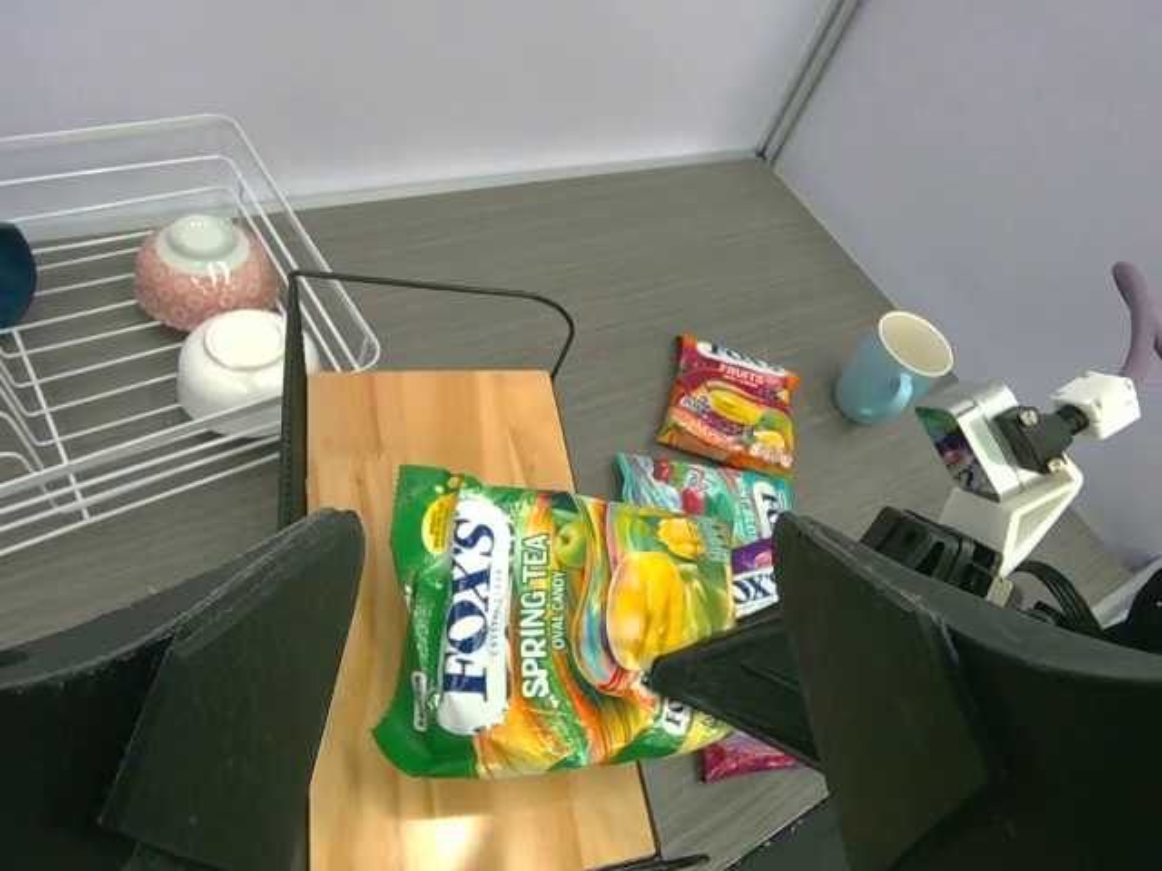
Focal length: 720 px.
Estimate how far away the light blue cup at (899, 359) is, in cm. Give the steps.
Actual size ≈ 12.1 cm
Opposite edges: (845, 414), (932, 327)
Apparent size = √((932 − 845)² + (414 − 327)²) = 123 px
Distance = focal length × actual size / apparent size = 720 × 12.1 / 123 = 70.8 cm
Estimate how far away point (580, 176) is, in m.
0.88
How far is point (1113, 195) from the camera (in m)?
0.71
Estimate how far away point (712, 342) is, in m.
0.77
